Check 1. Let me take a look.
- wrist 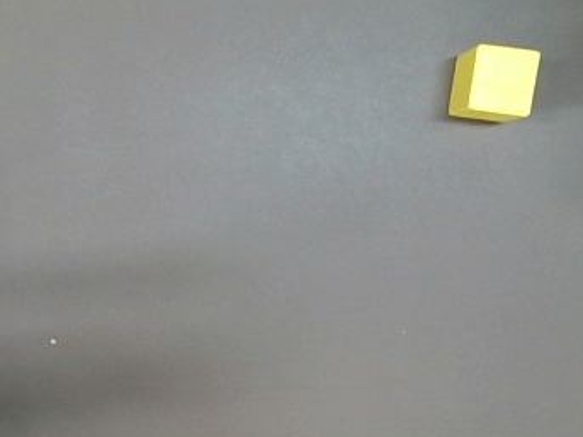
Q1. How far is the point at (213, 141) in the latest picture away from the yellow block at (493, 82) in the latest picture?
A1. 22.6 cm

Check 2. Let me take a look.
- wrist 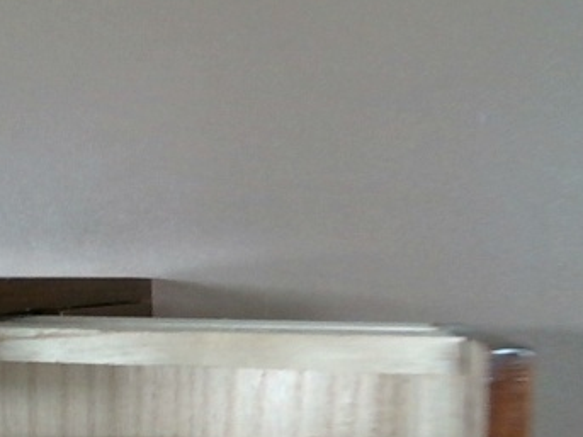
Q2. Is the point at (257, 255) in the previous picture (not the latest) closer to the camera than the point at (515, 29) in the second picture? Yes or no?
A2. No

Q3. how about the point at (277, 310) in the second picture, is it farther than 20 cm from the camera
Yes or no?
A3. Yes

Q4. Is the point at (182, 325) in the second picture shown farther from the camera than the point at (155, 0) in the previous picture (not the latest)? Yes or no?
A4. No

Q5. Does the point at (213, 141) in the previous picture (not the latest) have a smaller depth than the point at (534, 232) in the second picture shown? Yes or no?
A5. No

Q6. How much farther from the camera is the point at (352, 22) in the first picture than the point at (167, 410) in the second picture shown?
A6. 35.8 cm

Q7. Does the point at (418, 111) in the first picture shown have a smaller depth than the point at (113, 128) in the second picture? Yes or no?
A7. No

